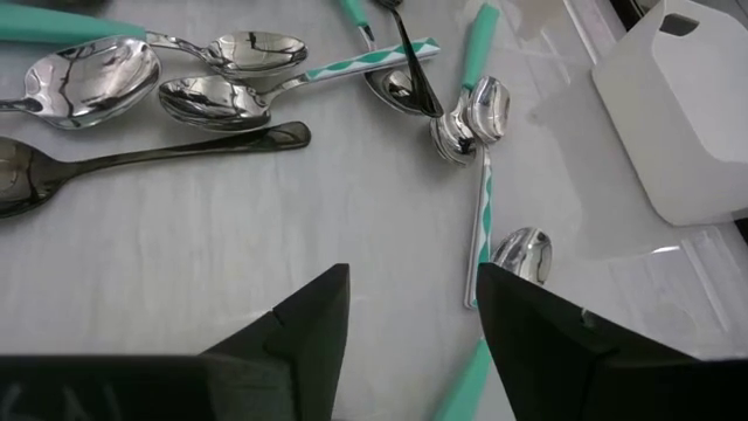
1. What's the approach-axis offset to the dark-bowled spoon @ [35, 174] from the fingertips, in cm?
4.8 centimeters
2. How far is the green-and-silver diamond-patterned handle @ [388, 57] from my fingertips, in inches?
7.3 inches
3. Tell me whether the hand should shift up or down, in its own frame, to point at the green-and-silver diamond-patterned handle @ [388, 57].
up
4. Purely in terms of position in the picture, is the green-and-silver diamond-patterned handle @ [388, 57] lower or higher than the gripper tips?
higher
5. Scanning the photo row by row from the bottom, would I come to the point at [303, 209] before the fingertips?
no
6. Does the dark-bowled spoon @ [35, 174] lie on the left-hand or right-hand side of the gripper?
left
